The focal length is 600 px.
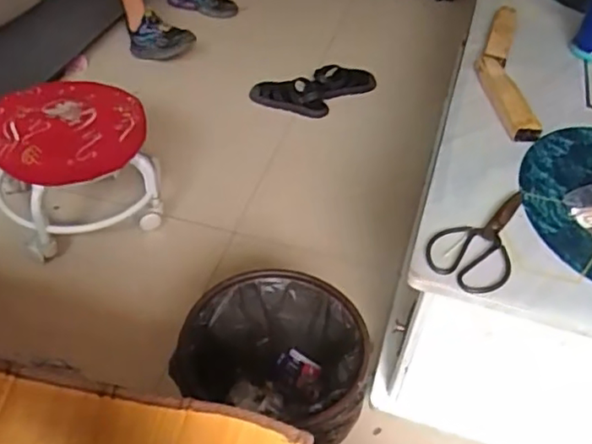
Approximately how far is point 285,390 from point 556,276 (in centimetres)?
45.2

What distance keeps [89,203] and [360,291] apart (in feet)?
2.04

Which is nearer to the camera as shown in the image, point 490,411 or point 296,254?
point 490,411

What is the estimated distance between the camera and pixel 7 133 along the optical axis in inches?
43.20

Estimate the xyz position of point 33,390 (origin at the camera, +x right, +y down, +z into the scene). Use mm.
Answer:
(-223, 143, 518)

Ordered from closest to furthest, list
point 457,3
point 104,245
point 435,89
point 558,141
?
point 558,141 < point 104,245 < point 435,89 < point 457,3

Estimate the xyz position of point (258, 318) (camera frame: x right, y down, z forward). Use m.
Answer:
(-0.054, 0.141, 0.881)

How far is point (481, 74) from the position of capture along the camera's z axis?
40.52 inches

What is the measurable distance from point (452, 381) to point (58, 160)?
741 millimetres

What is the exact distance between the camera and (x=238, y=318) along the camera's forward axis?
0.87 meters

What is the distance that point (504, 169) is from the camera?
856 mm

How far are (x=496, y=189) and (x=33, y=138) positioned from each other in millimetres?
798

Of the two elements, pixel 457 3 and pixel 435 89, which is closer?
pixel 435 89

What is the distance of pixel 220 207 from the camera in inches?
57.02

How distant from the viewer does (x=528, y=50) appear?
1155mm

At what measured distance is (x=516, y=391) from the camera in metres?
0.82

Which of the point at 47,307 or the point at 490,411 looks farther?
the point at 47,307

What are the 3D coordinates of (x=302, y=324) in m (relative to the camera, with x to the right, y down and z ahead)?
(0.010, 0.155, 0.911)

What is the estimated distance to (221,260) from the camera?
4.073ft

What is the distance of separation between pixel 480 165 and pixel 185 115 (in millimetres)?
984

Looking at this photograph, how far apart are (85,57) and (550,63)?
1203mm

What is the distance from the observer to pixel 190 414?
21.16 inches

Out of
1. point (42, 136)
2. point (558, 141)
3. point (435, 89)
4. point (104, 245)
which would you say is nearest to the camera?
point (558, 141)
